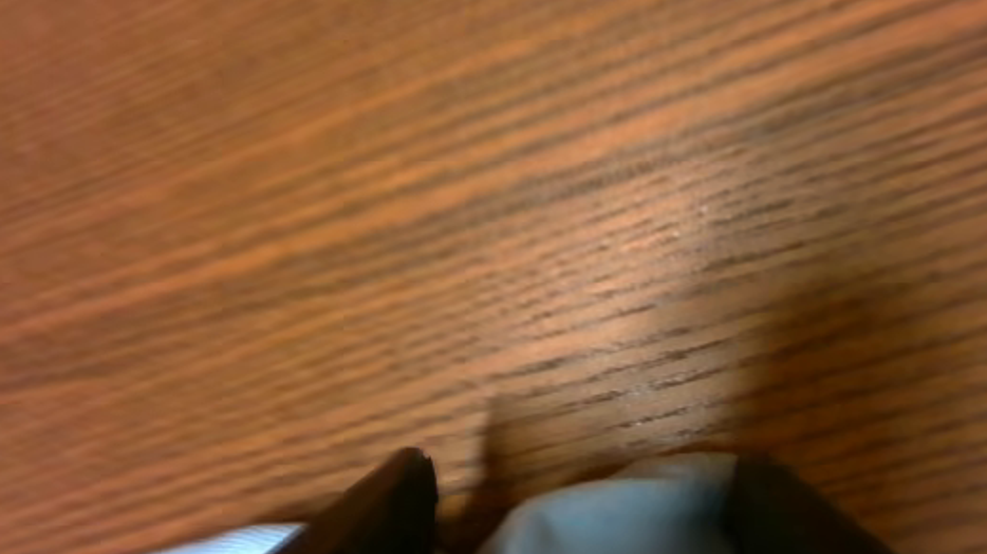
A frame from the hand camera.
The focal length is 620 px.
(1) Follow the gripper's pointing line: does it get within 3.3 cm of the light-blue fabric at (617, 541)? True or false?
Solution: true
